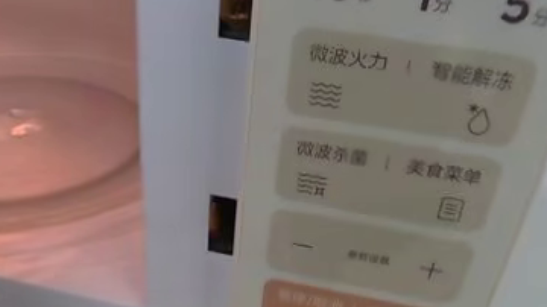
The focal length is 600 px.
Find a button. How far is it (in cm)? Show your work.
Pixel: (330, 250)
Edge pixels: (268, 239), (465, 273)
Apparent size = √((465 − 268)² + (273 − 239)²) = 200 px
Real size ≈ 5.9 cm
Depth = focal length × real size ÷ apparent size = 600 × 5.9 ÷ 200 = 17.7 cm
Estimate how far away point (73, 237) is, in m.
0.29
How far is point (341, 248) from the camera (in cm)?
18.0
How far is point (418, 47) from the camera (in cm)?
14.3
